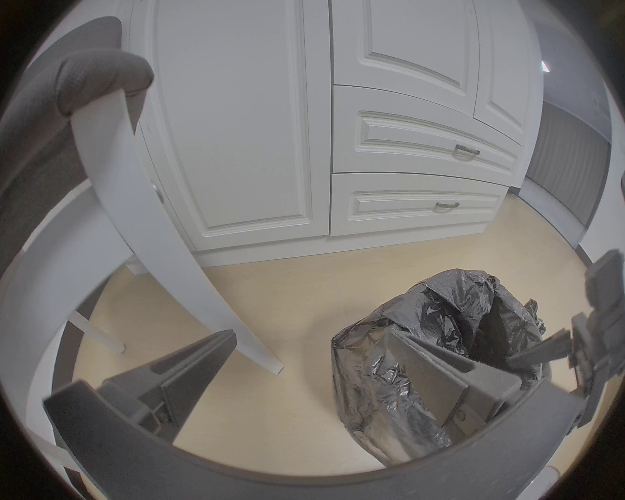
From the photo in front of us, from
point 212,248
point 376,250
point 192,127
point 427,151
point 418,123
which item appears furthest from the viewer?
point 376,250

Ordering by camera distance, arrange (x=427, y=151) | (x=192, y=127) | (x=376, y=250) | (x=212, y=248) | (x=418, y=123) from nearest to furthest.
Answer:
(x=192, y=127) < (x=418, y=123) < (x=427, y=151) < (x=212, y=248) < (x=376, y=250)

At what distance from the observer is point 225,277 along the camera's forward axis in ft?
1.60

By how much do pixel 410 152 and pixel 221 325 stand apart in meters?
0.48

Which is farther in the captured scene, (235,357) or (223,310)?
(235,357)

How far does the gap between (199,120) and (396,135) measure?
41.1 cm

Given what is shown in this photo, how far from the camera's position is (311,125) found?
28.2 centimetres

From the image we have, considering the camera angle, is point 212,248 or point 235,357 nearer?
point 235,357

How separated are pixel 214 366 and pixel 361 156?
1.349 ft

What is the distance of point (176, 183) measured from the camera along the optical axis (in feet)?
1.02

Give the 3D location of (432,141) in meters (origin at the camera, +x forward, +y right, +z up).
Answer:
(0.313, 0.297, 0.268)

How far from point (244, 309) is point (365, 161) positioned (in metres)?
0.47

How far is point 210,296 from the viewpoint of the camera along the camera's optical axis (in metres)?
0.11

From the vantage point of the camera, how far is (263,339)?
1.162 ft

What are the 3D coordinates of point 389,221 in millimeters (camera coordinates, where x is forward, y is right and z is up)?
(471, 234, 87)

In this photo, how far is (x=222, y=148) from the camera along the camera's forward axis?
285mm

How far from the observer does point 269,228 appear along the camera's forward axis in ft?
1.43

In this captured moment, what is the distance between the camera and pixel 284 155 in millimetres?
318

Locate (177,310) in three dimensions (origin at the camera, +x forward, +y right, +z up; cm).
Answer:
(40.0, -39.4, -17.7)

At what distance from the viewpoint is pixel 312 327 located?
372 mm

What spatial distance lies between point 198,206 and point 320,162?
30.9 centimetres

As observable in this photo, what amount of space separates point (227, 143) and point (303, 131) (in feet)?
0.51

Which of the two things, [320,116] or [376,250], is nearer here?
[320,116]
